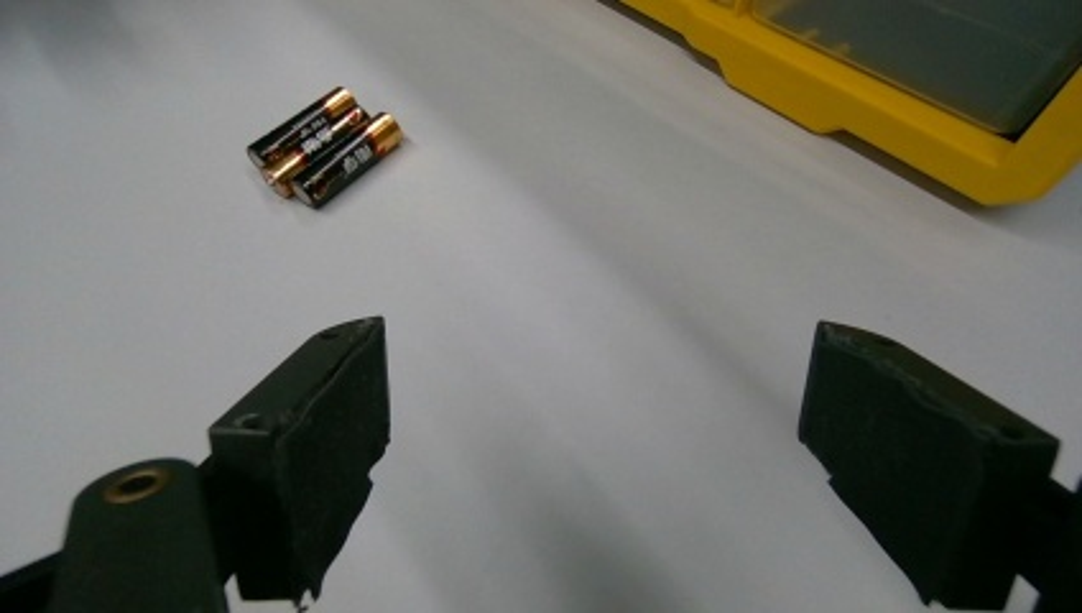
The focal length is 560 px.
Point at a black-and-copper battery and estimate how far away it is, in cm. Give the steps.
Location: (348, 159)
Endpoints: (300, 198), (394, 124)
Apparent size = √((394 - 300)² + (198 - 124)²) = 120 px
Actual size ≈ 4.9 cm
Distance from the camera = focal length · actual size / apparent size = 560 · 4.9 / 120 = 22.9 cm
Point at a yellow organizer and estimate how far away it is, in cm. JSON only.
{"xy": [794, 65], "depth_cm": 22.6}
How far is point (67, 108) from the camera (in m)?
0.266
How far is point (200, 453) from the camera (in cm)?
16.4
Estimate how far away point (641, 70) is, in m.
0.262
